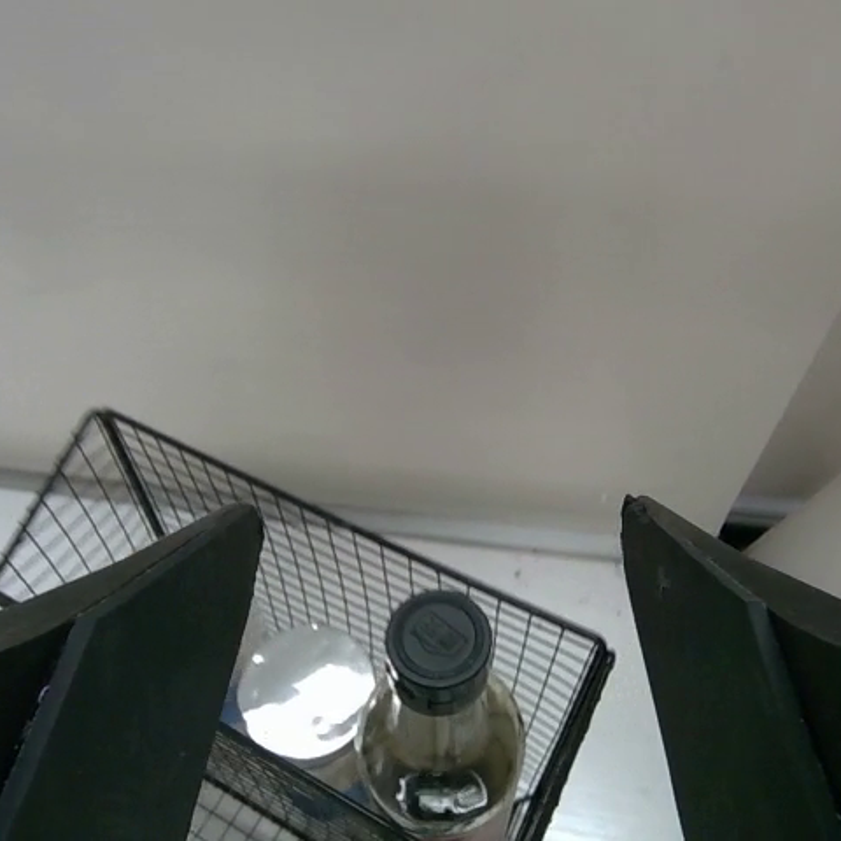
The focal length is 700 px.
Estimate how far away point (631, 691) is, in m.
0.486
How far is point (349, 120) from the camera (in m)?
0.351
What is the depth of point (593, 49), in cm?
31.6
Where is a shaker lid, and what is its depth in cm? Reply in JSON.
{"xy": [303, 692], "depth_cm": 28.4}
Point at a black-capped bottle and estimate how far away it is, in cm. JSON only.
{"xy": [440, 701], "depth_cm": 19.9}
